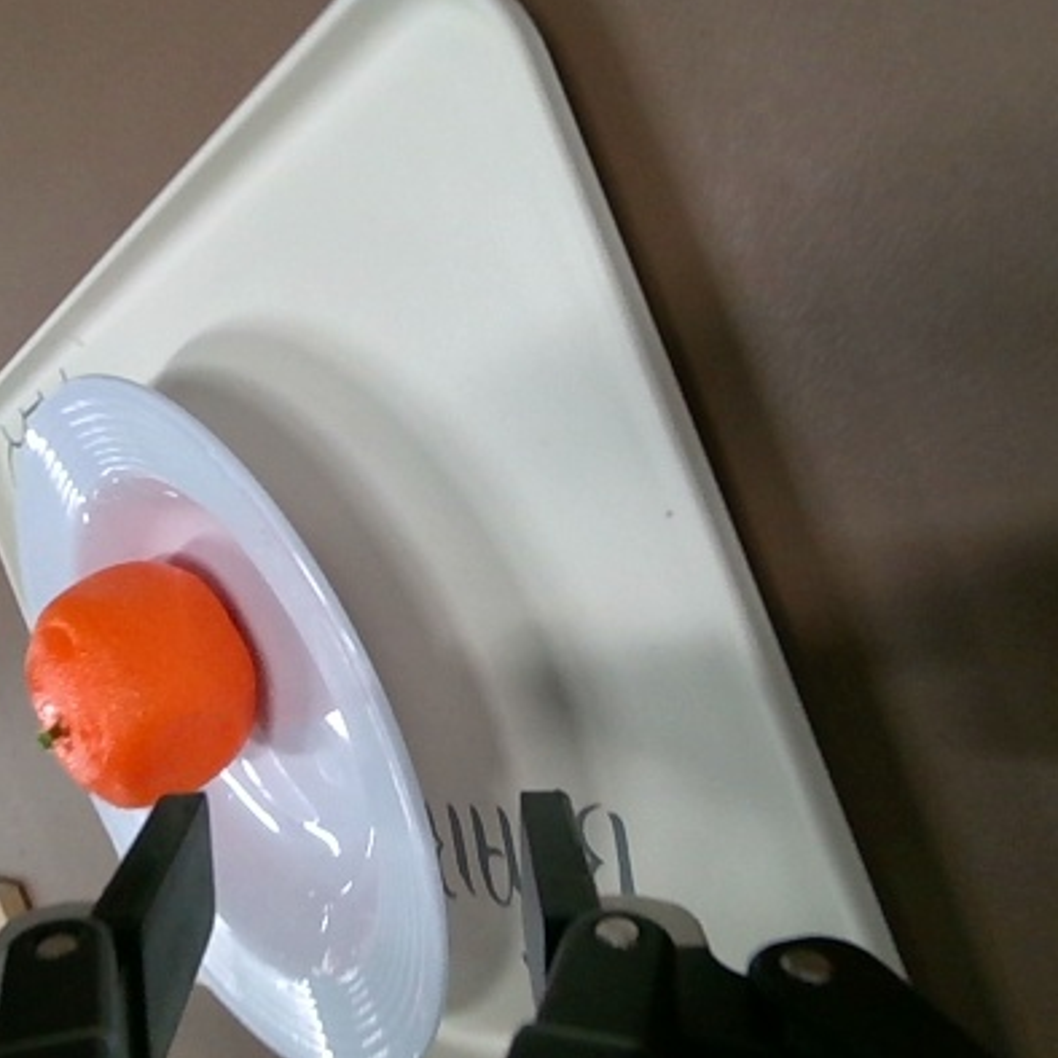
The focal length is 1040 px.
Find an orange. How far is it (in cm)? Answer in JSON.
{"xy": [140, 669], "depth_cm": 27.4}
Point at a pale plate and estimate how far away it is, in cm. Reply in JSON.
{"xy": [326, 954], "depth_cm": 27.3}
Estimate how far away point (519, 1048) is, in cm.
9.0
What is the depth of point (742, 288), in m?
0.176
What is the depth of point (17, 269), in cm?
40.5
